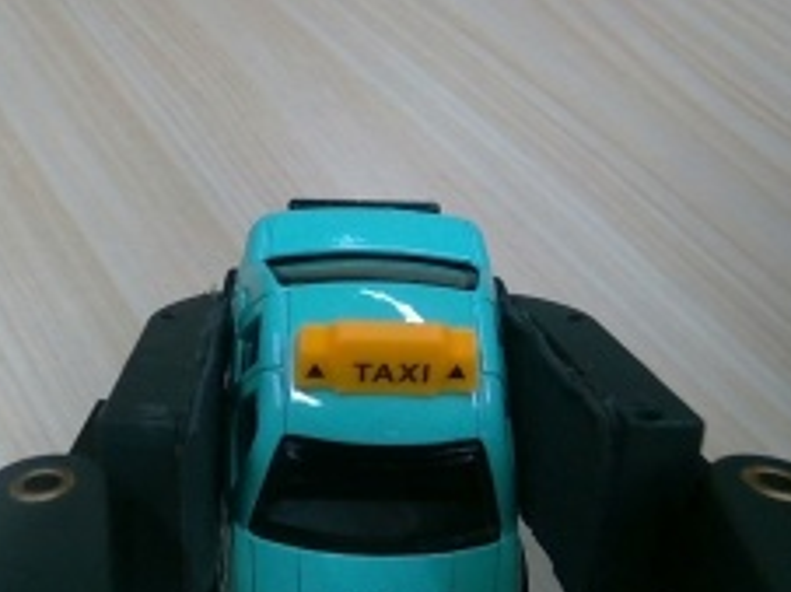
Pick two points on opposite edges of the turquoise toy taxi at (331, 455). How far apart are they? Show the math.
True size ≈ 2.8 cm
Endpoints: (232, 455), (512, 455)
Apparent size = 512 - 232 = 280 px
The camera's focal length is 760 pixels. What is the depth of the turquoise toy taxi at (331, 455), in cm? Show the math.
Distance = focal length × true size / apparent size = 760 × 2.8 / 280 = 7.6 cm
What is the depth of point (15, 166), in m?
0.184
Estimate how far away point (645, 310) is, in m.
0.167
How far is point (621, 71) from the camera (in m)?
0.204
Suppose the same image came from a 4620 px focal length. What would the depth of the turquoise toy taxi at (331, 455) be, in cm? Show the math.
Distance = focal length × true size / apparent size = 4620 × 2.8 / 280 = 46.2 cm
